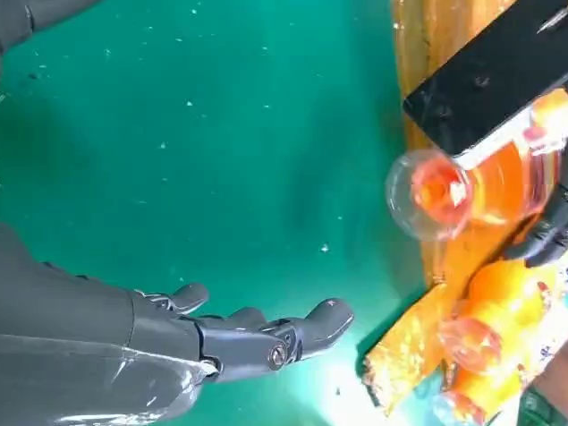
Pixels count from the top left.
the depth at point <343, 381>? 0.378 m.
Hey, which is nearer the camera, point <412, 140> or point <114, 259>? Point <114, 259>.
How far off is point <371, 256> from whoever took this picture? 0.341 m.
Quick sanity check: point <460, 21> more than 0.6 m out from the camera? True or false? False.
